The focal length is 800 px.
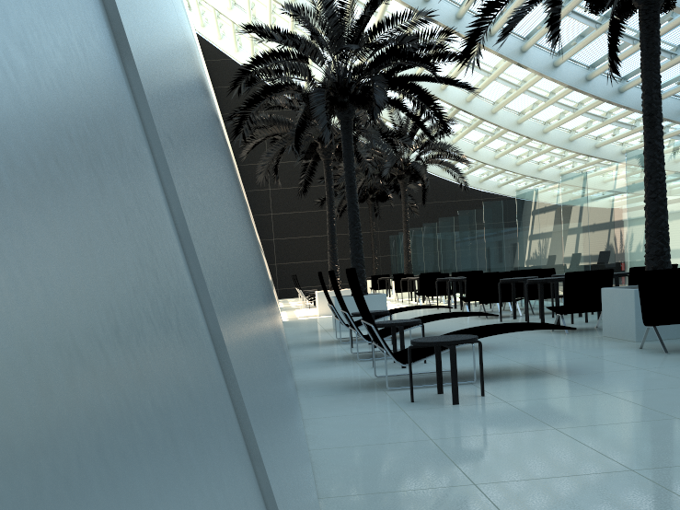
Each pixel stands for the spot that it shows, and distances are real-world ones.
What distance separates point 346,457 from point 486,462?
0.87 meters

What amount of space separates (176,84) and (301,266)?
3783 centimetres

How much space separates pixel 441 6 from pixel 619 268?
10.5 m

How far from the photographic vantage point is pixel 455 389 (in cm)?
634

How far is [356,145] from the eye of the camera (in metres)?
21.4

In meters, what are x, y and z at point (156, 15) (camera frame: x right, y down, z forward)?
(-0.62, -0.80, 2.85)

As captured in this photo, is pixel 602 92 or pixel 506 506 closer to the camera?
pixel 506 506

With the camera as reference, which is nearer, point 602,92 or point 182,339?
point 182,339

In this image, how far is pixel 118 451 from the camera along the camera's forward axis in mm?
530

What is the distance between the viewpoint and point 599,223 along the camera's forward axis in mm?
15167

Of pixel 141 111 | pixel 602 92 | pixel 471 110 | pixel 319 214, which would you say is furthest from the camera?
pixel 319 214

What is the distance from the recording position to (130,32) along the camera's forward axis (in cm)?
150

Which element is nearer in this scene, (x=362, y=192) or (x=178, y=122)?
(x=178, y=122)

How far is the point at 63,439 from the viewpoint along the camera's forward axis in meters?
0.43

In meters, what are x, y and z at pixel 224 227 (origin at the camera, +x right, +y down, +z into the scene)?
(-0.42, -0.09, 2.94)

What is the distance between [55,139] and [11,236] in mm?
227

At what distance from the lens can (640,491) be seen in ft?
12.0

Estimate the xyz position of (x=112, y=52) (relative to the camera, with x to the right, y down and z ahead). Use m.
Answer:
(-0.36, -0.31, 1.30)

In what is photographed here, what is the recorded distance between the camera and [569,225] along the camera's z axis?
15659mm

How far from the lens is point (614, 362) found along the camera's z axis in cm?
818

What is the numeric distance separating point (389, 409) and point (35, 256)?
602cm

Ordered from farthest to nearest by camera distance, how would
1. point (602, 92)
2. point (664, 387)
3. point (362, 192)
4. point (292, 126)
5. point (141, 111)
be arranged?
1. point (362, 192)
2. point (602, 92)
3. point (292, 126)
4. point (664, 387)
5. point (141, 111)

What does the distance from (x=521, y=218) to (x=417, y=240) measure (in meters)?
14.2
